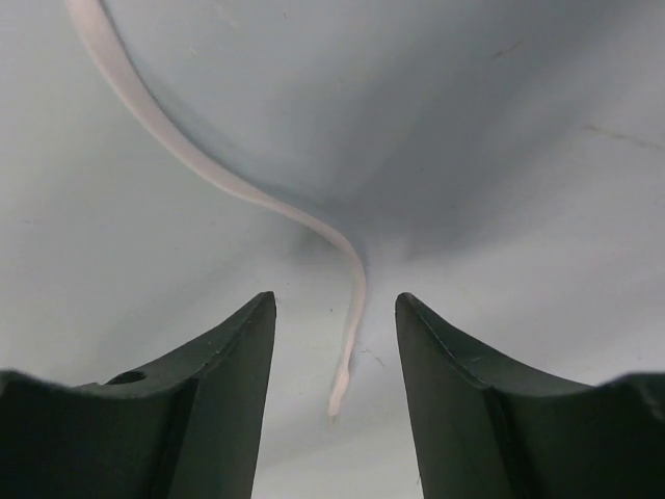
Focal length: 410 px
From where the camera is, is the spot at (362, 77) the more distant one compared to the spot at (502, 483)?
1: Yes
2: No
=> 1
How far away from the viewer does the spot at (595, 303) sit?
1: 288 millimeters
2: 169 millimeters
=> 2
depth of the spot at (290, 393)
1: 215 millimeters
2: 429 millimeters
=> 1
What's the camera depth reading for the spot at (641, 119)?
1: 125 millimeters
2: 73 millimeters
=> 1
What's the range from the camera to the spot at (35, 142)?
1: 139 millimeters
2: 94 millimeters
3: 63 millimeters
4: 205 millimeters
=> 1
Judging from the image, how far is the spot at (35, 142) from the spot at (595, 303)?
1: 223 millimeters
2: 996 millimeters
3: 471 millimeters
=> 1
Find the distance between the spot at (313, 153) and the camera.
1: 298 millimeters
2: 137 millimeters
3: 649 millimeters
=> 2
